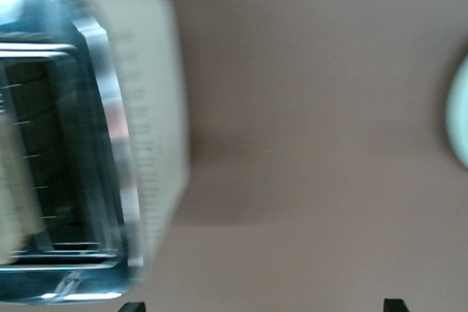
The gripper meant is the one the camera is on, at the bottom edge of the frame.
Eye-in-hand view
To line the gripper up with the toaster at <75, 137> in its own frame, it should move 13.3 centimeters left and 6.7 centimeters up.
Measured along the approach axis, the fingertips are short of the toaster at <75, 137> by 10.3 centimeters.
